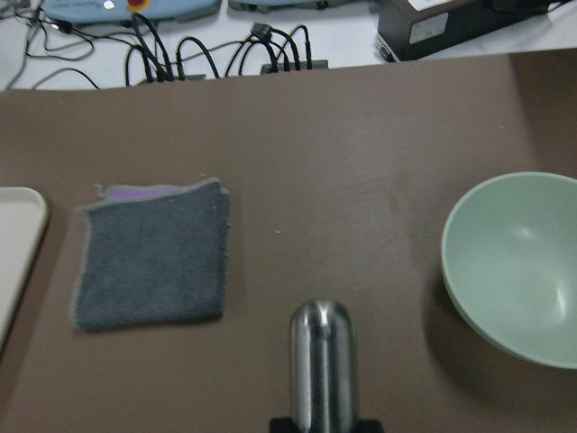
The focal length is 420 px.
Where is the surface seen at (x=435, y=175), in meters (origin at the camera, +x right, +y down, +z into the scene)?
(0.128, -0.035, 0.368)

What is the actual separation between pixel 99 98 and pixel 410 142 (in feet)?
1.098

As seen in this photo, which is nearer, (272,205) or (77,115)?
(272,205)

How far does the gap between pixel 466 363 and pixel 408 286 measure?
6.6cm

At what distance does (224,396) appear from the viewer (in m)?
0.303

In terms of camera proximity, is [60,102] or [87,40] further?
[87,40]

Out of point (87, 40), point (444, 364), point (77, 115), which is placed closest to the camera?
point (444, 364)

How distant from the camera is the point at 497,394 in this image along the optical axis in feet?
0.930

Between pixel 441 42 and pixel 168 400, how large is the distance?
534 mm

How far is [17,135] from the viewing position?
443mm

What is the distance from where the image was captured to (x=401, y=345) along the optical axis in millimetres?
305

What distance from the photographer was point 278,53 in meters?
0.548

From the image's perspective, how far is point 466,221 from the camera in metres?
0.301

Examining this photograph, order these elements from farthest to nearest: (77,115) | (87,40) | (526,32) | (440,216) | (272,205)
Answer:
(87,40)
(526,32)
(77,115)
(272,205)
(440,216)

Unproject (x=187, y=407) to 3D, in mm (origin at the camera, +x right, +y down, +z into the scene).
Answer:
(-74, 139, 302)

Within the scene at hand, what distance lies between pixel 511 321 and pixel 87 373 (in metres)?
0.320

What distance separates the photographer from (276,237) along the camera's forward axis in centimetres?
35.7

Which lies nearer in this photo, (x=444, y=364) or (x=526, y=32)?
(x=444, y=364)

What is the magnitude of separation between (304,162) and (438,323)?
0.592 ft

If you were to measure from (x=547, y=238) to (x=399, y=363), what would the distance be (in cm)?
14.6

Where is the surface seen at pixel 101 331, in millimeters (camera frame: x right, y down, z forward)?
(-151, 94, 335)

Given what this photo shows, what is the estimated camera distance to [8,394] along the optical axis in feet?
1.049

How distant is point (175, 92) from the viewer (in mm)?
451
